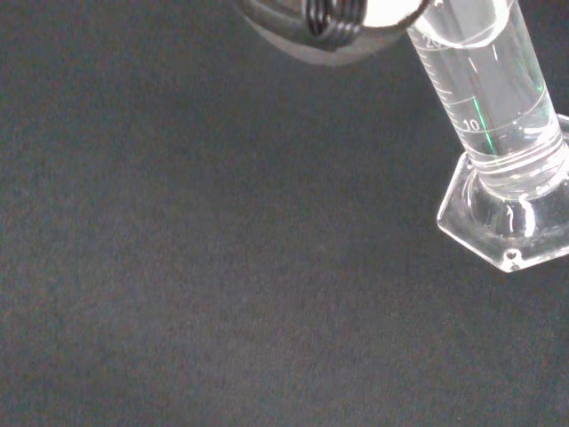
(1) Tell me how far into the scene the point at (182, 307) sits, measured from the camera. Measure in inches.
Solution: 10.7 in
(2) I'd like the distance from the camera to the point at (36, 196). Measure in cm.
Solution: 27.5 cm
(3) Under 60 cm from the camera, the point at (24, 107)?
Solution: yes
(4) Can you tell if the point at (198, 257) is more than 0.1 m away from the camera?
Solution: yes
